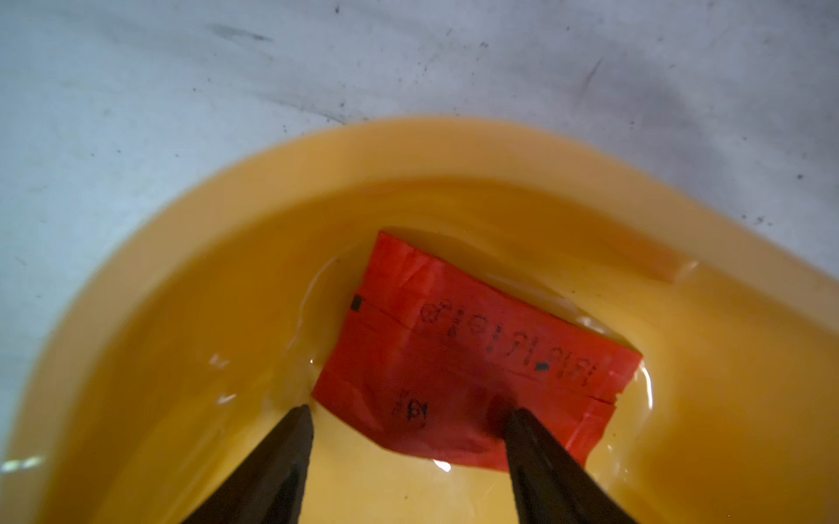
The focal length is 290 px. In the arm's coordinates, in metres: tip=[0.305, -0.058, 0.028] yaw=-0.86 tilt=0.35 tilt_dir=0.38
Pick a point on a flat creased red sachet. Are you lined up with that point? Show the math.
Flat creased red sachet: at (453, 345)
Spot straight below the gripper: (412, 424)
Offset right in the picture ~ 0.011 m
Offset up in the picture ~ 0.027 m
Picture right, in the arm's axes = (cos(yaw), sin(yaw)) = (cos(-0.86), sin(-0.86)) = (0.652, -0.758)
Picture up, in the arm's axes = (-sin(yaw), cos(yaw)) = (0.758, 0.652)
Move = offset right * picture right + offset up * picture up = 0.011 * (0.652, -0.758) + 0.027 * (0.758, 0.652) = (0.028, 0.009) m
Target = tip + move = (0.305, -0.058) + (0.028, 0.009) = (0.333, -0.049) m
Length of the move = sqrt(0.028**2 + 0.009**2) = 0.029 m
Lined up (within 0.02 m)? 0.029 >= 0.02, so no
